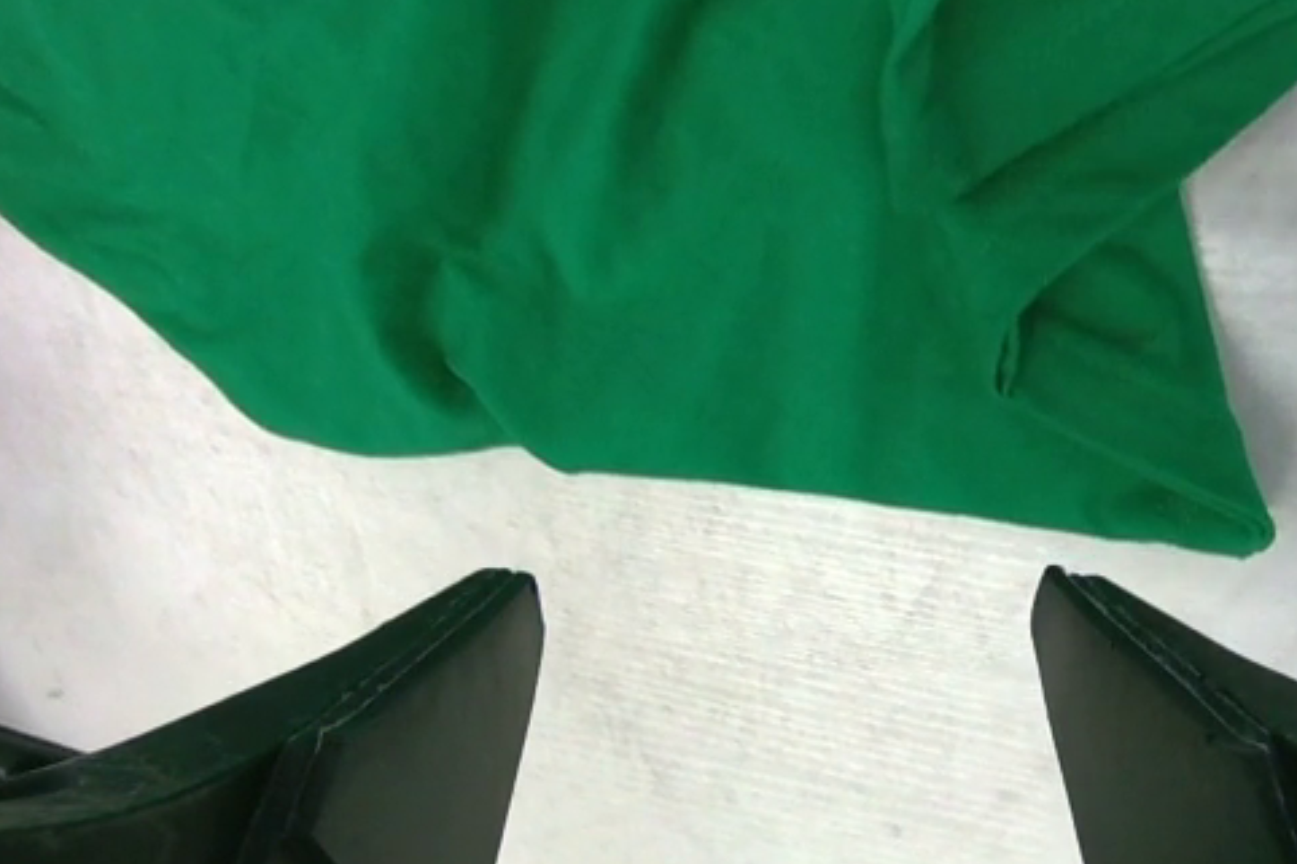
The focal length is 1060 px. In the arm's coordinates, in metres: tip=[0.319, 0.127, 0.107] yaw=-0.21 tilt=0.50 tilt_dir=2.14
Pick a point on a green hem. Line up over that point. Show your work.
Green hem: at (1120, 477)
Going straight down, the gripper lands at: (934, 323)
Offset right in the image: about 0.043 m
Offset up in the image: about -0.026 m
Image right, in the arm's axes = (cos(yaw), sin(yaw)) = (cos(-0.21), sin(-0.21)) = (0.978, -0.208)
Image up, in the arm's axes = (-sin(yaw), cos(yaw)) = (0.208, 0.978)
Move = offset right * image right + offset up * image up = 0.043 * (0.978, -0.208) + (-0.026) * (0.208, 0.978) = (0.037, -0.034) m
Goal = tip + move = (0.319, 0.127) + (0.037, -0.034) = (0.356, 0.093) m
Distance to move = sqrt(0.037^2 + (-0.034)^2) = 0.050 m
Lined up before the move (within 0.02 m)? 0.050 >= 0.02, so no
